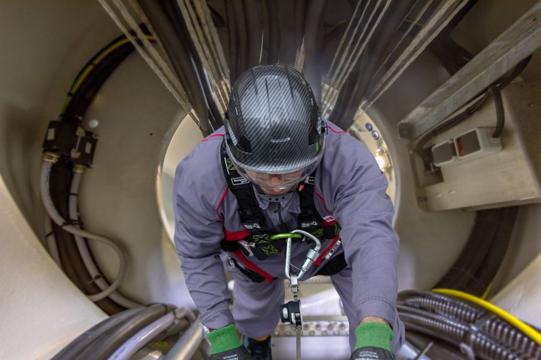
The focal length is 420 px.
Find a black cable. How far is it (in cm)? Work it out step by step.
Location: (474, 109)
Endpoints: (416, 152), (530, 59)
Span in the image = √((530 − 416)² + (152 − 59)²) = 147 px
True span ≈ 51.8 cm
Distance = focal length × true span ÷ span in the image = 420 × 51.8 ÷ 147 = 148.0 cm
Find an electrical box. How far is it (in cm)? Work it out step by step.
Location: (486, 157)
Endpoints: (419, 207), (540, 114)
Span in the image = √((540 − 419)² + (207 − 114)²) = 153 px
True span ≈ 51.9 cm
Distance = focal length × true span ÷ span in the image = 420 × 51.9 ÷ 153 = 142.5 cm
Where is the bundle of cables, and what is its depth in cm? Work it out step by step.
Location: (69, 183)
Endpoints: (80, 288), (102, 48)
Span in the image = √((102 − 80)² + (288 − 48)²) = 241 px
True span ≈ 93.9 cm
Distance = focal length × true span ÷ span in the image = 420 × 93.9 ÷ 241 = 163.6 cm
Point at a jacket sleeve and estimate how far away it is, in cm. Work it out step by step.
Location: (367, 230)
Endpoints: (348, 136), (391, 325)
Span in the image = √((391 − 348)² + (325 − 136)²) = 194 px
True span ≈ 45.5 cm
Distance = focal length × true span ÷ span in the image = 420 × 45.5 ÷ 194 = 98.5 cm
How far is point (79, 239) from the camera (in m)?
1.642
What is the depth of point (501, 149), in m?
1.408
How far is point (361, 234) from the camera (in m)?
0.981
